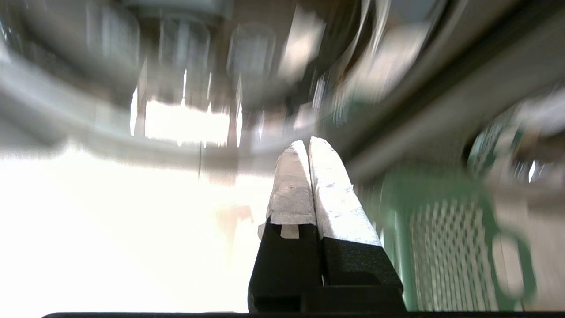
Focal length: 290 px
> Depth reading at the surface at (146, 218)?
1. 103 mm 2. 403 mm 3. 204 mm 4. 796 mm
4.
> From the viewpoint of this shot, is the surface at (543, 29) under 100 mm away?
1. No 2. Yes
1.
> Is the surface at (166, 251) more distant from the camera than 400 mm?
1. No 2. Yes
2.
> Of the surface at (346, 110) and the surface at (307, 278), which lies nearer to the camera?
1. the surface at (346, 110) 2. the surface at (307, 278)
2.
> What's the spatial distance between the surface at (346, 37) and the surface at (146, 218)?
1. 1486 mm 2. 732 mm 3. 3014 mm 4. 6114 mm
2.
